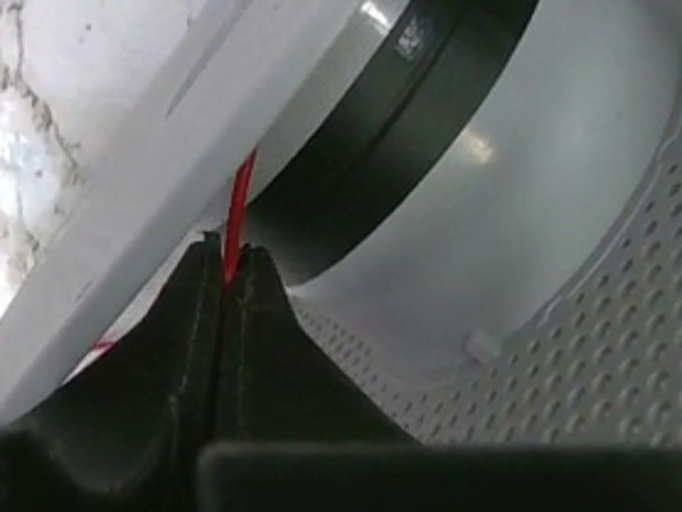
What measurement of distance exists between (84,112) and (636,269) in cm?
17.3

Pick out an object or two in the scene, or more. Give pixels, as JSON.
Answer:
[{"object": "thin red cable", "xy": [237, 198]}, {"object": "black band", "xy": [427, 102]}]

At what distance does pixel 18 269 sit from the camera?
26.8cm

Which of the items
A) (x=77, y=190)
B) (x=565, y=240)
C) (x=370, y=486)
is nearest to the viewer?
(x=370, y=486)

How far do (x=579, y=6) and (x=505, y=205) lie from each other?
3.3 cm

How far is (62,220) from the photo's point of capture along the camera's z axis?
10.51 inches

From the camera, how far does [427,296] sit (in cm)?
15.6

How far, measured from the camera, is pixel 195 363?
9.8 centimetres

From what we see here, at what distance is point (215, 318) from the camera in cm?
11.3

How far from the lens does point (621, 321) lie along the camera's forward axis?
0.13 m

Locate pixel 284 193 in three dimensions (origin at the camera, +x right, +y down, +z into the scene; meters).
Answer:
(-0.009, -0.010, 0.149)

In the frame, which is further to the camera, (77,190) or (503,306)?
(77,190)

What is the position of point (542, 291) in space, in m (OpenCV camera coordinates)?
(0.031, 0.005, 0.151)

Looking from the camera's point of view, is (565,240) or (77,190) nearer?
(565,240)

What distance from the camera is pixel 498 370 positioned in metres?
0.15

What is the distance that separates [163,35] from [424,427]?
15.0 centimetres

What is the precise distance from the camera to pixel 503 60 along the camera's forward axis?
142 mm
